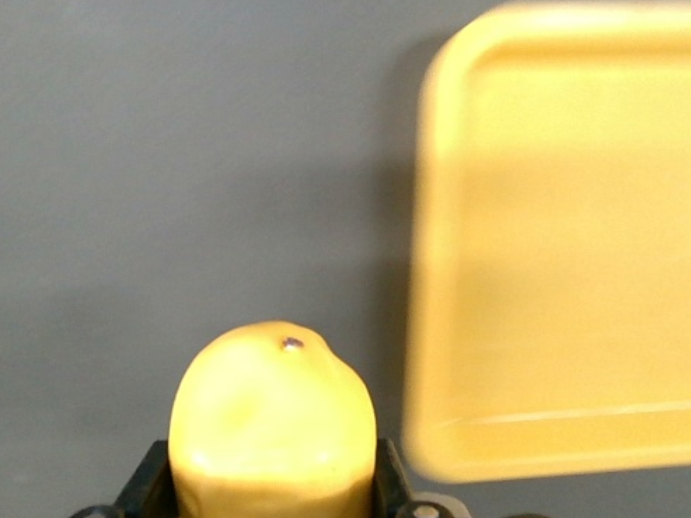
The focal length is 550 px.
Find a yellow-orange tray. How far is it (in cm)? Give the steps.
Position in the image: (579, 340)
Edge pixels: (578, 3), (578, 471)
Apparent span = 471 - 3 = 468 px
Actual span: about 26.4 cm
Depth = focal length * actual span / apparent span = 550 * 26.4 / 468 = 31.0 cm
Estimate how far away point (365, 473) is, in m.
0.141
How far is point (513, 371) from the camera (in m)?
0.338
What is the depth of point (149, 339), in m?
0.315
